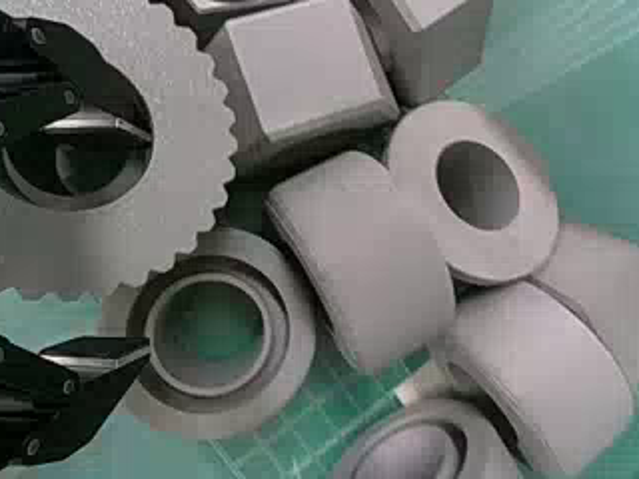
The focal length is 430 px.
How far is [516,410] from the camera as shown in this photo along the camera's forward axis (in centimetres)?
18.3

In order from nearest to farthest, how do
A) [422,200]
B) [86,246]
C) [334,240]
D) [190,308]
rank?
[86,246] < [334,240] < [422,200] < [190,308]

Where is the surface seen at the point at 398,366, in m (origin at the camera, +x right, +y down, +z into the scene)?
(0.051, 0.081, 0.273)

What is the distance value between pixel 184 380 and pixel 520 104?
219 mm

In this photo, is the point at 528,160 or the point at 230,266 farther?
the point at 528,160

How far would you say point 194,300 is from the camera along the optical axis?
252 mm

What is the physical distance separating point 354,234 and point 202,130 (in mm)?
68

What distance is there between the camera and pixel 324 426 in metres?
0.263

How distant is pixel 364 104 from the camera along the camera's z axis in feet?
0.586

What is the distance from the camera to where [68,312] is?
0.238m

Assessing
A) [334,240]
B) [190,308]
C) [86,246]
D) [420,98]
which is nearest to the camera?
[86,246]

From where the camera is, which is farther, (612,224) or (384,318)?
(612,224)

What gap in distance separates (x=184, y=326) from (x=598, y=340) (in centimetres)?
21.3

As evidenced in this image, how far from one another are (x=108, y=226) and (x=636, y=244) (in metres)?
0.236

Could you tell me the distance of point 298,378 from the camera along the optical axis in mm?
205

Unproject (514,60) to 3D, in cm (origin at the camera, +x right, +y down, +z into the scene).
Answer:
(9.7, -8.9, 21.0)

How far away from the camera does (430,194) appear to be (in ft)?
0.665

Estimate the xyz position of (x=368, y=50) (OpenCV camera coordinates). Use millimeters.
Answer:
(21, -82, 186)

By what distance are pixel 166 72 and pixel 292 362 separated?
0.439 feet

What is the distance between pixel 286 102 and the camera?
172 millimetres

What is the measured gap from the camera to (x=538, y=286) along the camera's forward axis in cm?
20.6

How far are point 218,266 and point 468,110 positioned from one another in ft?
0.499

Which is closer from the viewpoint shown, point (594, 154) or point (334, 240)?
point (334, 240)
